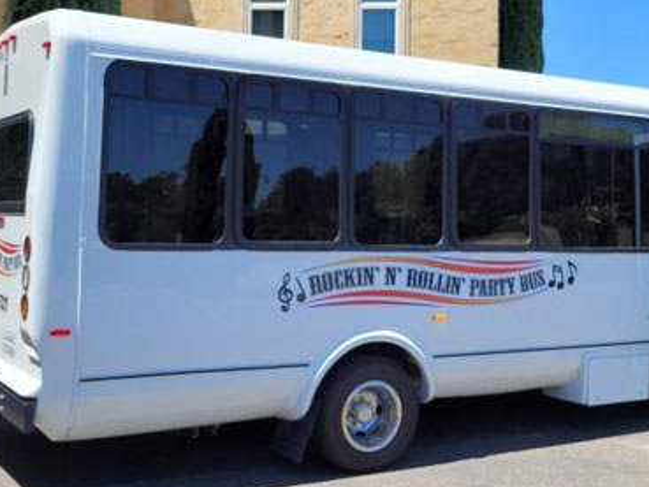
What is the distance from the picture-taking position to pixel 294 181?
561cm

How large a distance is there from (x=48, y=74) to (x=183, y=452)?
9.09 ft

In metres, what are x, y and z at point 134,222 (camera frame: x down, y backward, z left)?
(-0.12, -5.14, 1.03)

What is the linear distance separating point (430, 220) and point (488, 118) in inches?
34.0

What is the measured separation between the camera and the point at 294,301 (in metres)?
5.55

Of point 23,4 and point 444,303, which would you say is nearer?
point 444,303

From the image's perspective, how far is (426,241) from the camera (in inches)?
239

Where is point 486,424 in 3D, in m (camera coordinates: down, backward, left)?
(1.43, -7.27, -1.28)

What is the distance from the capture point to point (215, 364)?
530 centimetres

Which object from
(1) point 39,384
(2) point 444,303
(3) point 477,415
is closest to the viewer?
(1) point 39,384

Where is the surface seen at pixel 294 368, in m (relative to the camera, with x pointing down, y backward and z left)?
(0.74, -5.56, 0.17)

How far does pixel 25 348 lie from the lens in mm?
5150

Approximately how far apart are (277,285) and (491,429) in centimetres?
254

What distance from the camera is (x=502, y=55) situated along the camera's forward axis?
622 inches

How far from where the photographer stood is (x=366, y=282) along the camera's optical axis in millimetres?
5803

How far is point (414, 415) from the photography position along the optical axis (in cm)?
603

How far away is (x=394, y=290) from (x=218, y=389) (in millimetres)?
1291

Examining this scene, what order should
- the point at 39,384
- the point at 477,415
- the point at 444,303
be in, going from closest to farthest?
the point at 39,384
the point at 444,303
the point at 477,415

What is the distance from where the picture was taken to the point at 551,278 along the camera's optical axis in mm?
6505

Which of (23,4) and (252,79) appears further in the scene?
(23,4)

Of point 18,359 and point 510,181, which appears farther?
point 510,181

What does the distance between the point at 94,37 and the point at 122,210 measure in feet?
3.09

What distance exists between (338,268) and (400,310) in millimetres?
522
